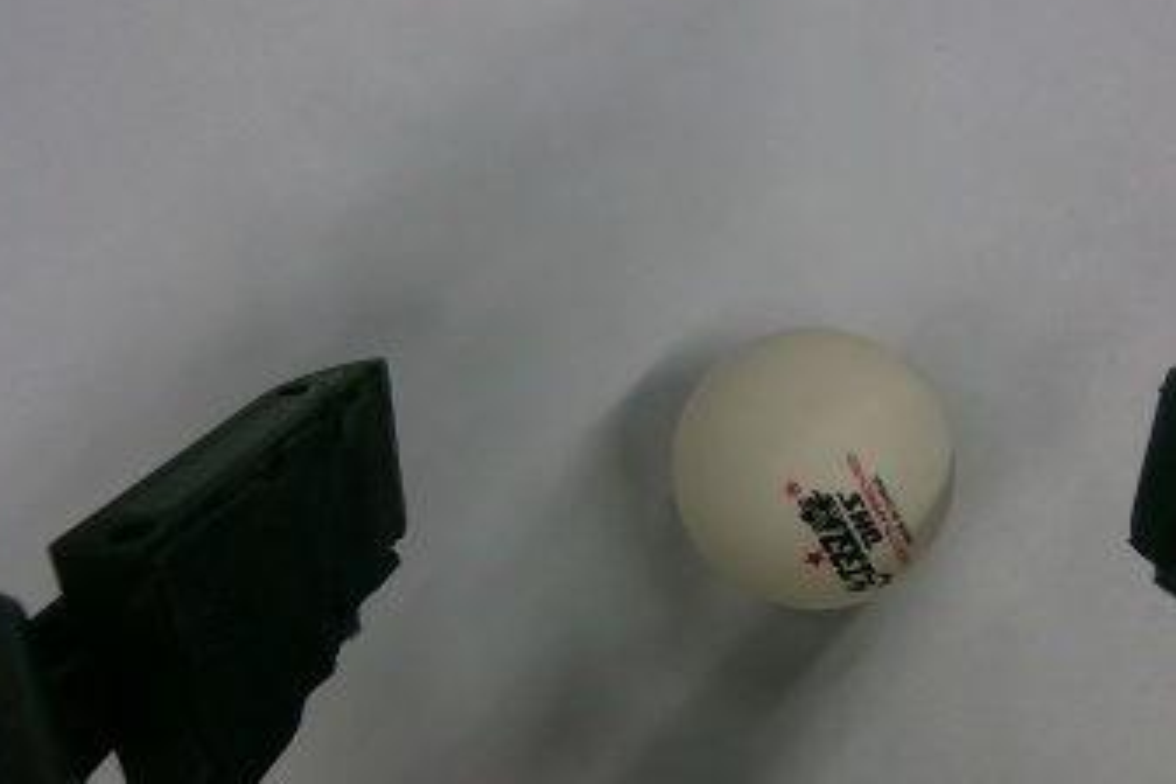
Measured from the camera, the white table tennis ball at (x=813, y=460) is 0.09 meters away.
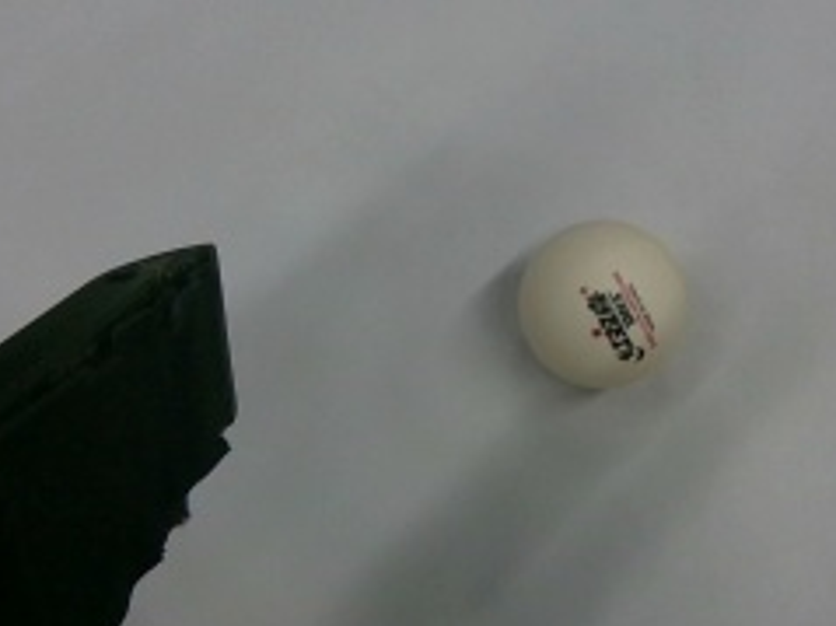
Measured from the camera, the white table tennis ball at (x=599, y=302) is 0.16 meters away.
